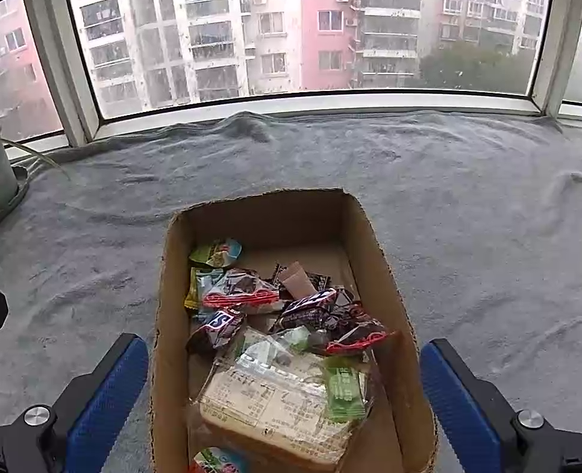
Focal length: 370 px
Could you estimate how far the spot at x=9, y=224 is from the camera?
43.3 cm
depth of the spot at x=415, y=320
31.7 cm
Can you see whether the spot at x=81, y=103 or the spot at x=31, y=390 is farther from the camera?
the spot at x=81, y=103
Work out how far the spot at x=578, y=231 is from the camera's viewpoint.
38.6 cm
